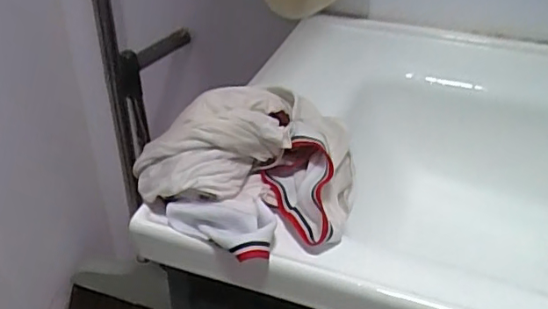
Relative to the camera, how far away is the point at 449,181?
2.136 ft

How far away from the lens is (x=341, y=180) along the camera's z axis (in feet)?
1.436

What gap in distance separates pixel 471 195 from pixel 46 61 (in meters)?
0.665

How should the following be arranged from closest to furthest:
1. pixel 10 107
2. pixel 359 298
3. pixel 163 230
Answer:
pixel 359 298, pixel 163 230, pixel 10 107

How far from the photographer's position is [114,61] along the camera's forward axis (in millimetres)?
743

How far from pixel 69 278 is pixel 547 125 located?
2.828 feet

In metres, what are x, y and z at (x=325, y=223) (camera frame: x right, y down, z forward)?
(0.037, 0.049, 0.394)

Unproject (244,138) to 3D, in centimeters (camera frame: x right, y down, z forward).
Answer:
(-2.2, -1.2, 41.4)

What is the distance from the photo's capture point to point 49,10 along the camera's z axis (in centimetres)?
81.1

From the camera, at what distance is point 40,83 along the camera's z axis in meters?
0.918

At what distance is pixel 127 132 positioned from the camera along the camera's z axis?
0.840m

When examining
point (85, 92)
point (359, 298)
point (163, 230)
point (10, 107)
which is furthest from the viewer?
point (10, 107)

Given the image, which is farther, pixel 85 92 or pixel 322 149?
pixel 85 92

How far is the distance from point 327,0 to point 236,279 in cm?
45.6

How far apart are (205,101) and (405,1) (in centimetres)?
45.6

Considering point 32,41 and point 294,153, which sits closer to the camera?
point 294,153

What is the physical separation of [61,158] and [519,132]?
726 millimetres

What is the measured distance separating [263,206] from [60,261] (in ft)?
2.467

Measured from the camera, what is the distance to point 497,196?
649 millimetres

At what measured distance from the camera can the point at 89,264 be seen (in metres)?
1.040

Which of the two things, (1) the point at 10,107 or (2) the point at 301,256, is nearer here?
(2) the point at 301,256

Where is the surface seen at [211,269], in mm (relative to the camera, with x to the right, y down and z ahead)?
(-48, 88, 420)

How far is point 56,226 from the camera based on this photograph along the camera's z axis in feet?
3.311
